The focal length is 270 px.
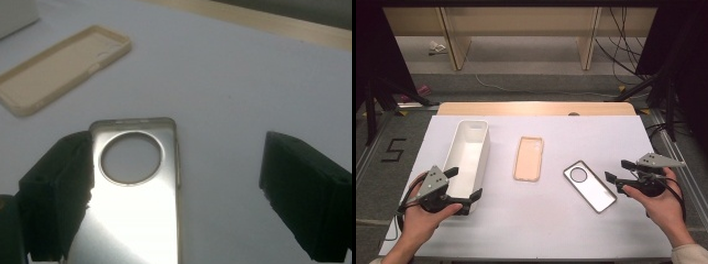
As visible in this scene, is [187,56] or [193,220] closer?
[193,220]

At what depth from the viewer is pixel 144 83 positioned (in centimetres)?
30.1

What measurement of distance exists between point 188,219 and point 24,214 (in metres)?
0.147

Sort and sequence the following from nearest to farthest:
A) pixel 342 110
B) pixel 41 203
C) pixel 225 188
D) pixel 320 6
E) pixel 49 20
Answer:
pixel 41 203, pixel 225 188, pixel 342 110, pixel 49 20, pixel 320 6

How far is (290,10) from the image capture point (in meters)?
1.845

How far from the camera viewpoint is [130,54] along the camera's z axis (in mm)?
339

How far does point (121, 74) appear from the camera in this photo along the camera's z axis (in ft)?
1.024

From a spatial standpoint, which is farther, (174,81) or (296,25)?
(296,25)

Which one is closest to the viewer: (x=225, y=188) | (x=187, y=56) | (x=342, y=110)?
(x=225, y=188)

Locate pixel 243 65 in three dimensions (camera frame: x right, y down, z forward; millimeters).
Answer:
(77, -77, 320)

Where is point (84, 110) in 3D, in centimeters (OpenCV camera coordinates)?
(-9.5, -2.3, 27.3)

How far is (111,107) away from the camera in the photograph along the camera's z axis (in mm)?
275

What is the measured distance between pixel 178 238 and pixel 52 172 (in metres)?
0.140

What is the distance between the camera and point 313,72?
307 millimetres

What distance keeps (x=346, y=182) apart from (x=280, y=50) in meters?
0.305

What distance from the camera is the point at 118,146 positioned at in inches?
9.53

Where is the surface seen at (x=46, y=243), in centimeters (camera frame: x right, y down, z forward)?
(-3.3, 2.8, 6.6)

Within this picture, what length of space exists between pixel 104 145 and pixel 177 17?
250 millimetres

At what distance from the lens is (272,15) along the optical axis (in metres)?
0.443

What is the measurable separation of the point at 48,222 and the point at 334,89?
303 mm

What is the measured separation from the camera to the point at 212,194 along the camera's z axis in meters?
0.210

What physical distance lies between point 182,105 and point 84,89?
0.113m

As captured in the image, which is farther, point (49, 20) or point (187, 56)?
point (49, 20)
